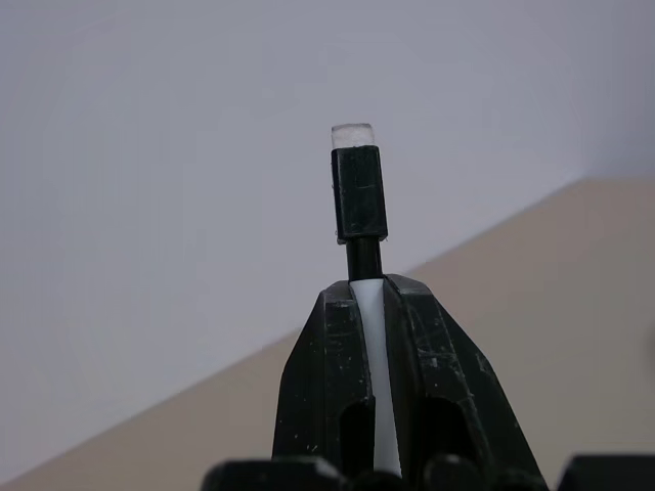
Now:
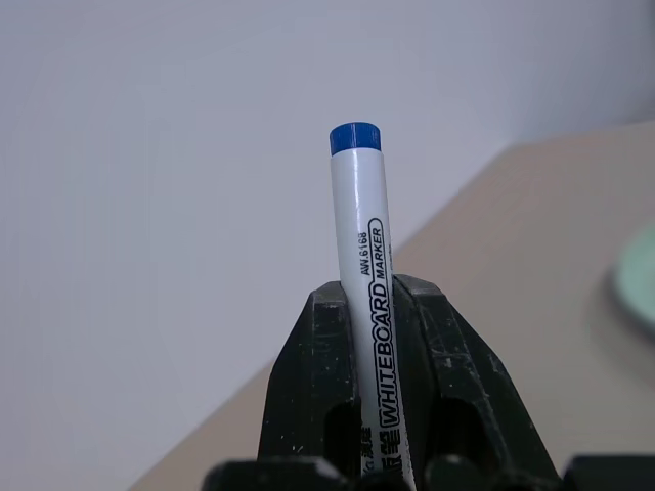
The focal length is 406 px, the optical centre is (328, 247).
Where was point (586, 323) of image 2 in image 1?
[630, 356]
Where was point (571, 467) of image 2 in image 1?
on the gripper
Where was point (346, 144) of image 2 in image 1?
moved
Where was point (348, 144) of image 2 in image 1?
moved
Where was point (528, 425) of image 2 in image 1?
on the gripper
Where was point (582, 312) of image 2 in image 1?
[626, 345]
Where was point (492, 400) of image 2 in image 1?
on the gripper
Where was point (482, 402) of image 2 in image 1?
on the gripper
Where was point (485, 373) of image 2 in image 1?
on the gripper
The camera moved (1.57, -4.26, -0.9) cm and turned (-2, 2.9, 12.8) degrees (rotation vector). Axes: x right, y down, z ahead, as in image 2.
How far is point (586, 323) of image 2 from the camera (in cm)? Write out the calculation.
Match in image 1: (630, 356)
Lens distortion: small
Corrected for the turn = (630, 356) rotated by (2, -2.9, -12.8) degrees = (612, 273)
Parallax in y = 273 − 323 = -50 px
Pixels from centre = 273 − 247 = 26 px
Depth = (focal length × move down − pixels from centre × move ahead) / parallax = (406 × (-4.26) − 26 × (-0.9)) / (-50) = (-1729.56 − (-23.4)) / (-50) = -1706.16 / (-50) = 34.1 cm
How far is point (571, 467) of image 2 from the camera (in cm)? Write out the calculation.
Match in image 1: it moves with the camera, so can't triangulate
Estimated depth ≈ 5.0 cm
